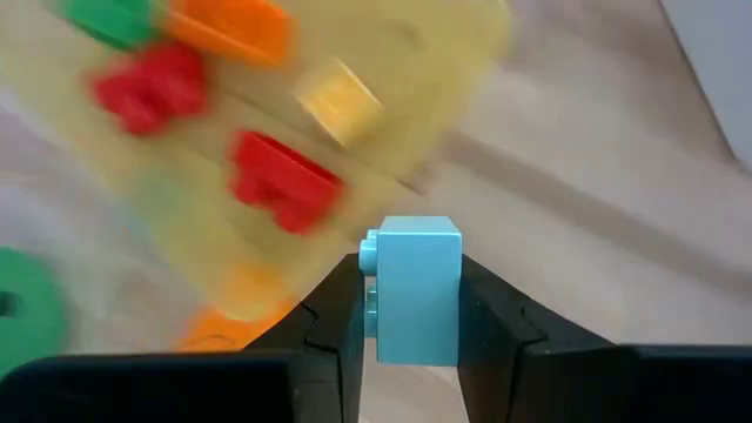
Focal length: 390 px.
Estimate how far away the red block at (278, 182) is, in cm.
21.4
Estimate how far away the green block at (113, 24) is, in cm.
23.8
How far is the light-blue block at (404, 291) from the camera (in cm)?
9.1
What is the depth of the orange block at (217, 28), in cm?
21.7
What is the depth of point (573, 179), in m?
0.213
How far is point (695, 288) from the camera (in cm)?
20.0
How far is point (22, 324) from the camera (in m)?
0.228
